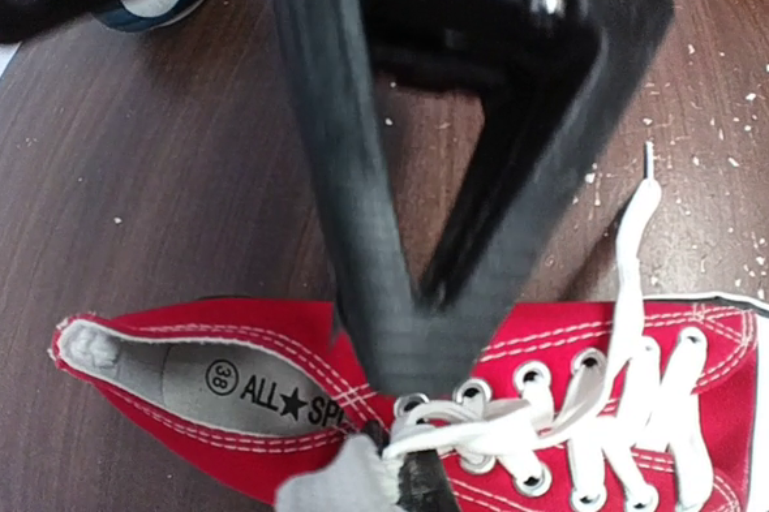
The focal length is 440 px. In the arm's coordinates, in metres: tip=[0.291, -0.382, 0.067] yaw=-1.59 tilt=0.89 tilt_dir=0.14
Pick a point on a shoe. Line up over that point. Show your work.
Shoe: at (631, 404)
Where the gripper would land: (423, 429)
Error right in the picture ≈ 0.060 m
Error up in the picture ≈ 0.003 m
Picture right, in the arm's axes = (cos(yaw), sin(yaw)) = (cos(-1.59), sin(-1.59)) = (-0.019, -1.000)
Picture up, in the arm's axes = (-sin(yaw), cos(yaw)) = (1.000, -0.019)
Move = error right · picture right + error up · picture up = 0.060 · (-0.019, -1.000) + 0.003 · (1.000, -0.019) = (0.002, -0.060) m
Target = tip + move = (0.291, -0.382) + (0.002, -0.060) = (0.293, -0.442) m
Distance to move = √(0.002² + (-0.060)²) = 0.060 m
Lined up before the move (within 0.02 m)? 0.060 ≥ 0.02, so no
